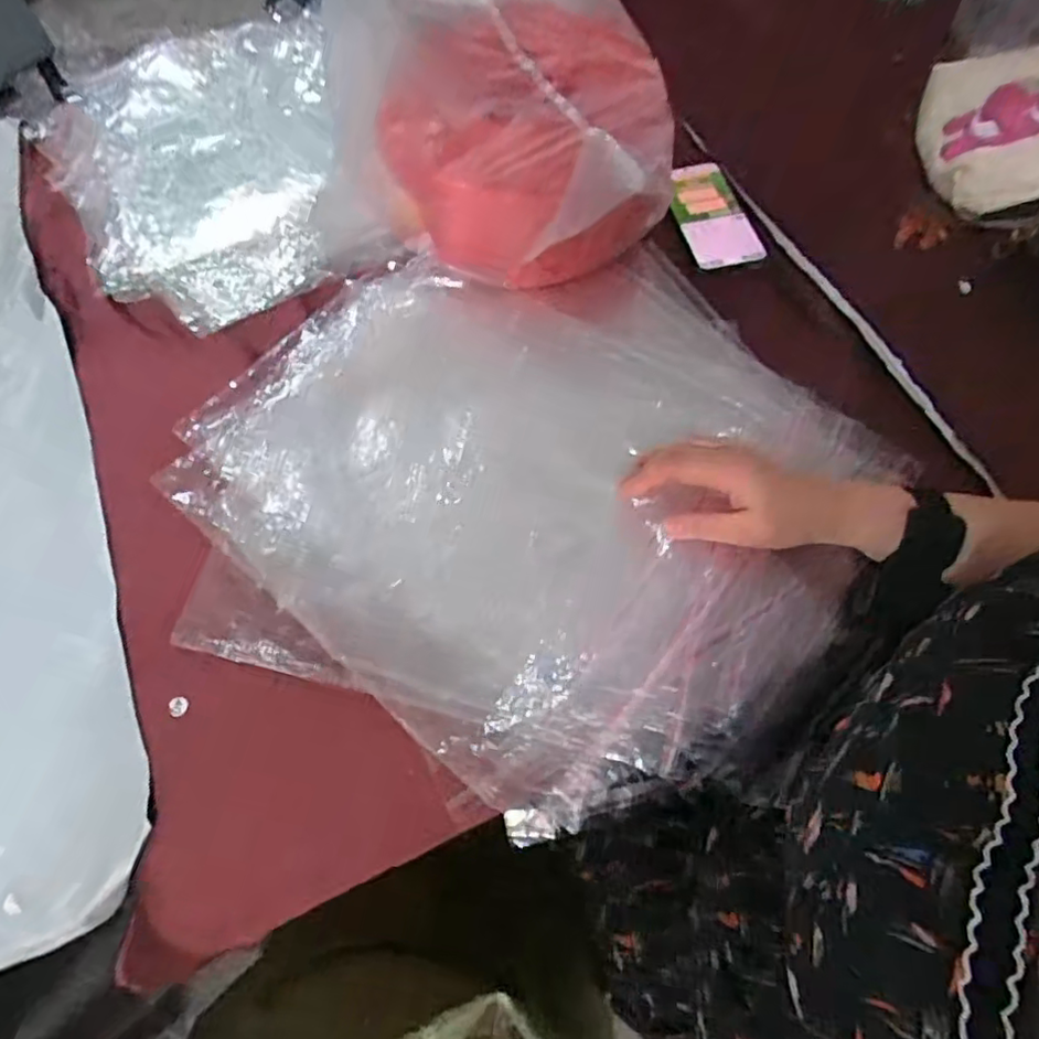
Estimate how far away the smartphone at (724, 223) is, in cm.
71.3
